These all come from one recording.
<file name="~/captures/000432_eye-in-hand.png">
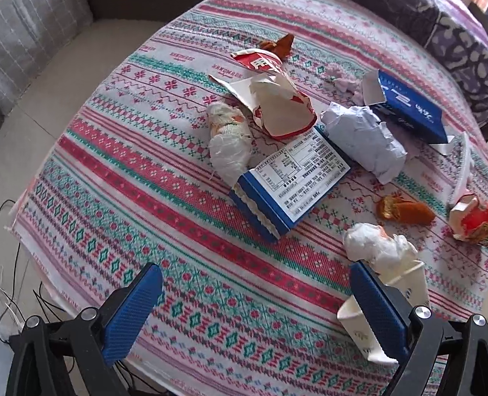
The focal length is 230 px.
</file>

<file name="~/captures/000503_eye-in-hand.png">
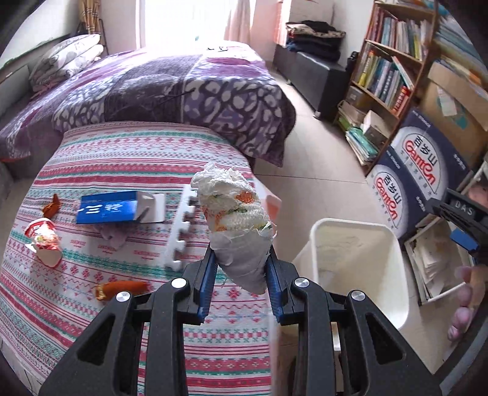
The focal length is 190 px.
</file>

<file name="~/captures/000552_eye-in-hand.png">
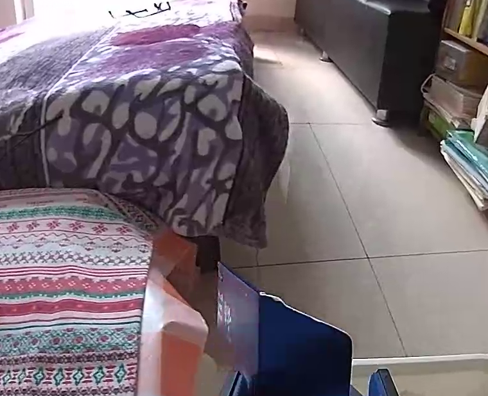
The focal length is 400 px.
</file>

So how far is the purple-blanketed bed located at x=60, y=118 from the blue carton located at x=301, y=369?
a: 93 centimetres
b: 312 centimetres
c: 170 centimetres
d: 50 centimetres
d
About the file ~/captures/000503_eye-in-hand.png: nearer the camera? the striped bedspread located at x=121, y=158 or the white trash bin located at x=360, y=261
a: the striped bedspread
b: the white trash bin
a
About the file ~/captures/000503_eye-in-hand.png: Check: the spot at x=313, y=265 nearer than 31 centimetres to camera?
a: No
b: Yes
b
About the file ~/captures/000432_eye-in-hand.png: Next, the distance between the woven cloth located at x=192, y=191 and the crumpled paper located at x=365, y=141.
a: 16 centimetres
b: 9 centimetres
a
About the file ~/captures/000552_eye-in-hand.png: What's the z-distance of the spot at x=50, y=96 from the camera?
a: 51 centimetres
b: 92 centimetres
a
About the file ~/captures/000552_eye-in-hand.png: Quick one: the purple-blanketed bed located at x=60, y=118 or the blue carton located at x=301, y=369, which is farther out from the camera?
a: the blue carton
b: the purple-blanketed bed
b
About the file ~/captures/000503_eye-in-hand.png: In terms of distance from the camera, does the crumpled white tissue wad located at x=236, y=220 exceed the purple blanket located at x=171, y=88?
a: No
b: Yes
a
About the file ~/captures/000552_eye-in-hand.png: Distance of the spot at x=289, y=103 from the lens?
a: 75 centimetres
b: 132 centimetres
b
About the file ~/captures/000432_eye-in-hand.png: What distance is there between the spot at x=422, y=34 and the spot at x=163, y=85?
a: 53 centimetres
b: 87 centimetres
a
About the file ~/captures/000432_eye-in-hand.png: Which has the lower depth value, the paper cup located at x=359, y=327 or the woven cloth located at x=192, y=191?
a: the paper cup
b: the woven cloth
a
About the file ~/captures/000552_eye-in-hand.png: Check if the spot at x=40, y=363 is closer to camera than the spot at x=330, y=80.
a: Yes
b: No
a
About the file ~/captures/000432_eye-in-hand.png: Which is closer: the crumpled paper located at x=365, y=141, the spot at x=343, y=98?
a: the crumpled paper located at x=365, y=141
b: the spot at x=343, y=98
a
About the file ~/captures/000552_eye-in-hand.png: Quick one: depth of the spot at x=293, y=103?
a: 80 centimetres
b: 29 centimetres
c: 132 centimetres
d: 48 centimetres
c
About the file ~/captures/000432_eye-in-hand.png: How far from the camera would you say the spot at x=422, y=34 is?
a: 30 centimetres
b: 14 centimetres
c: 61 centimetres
a
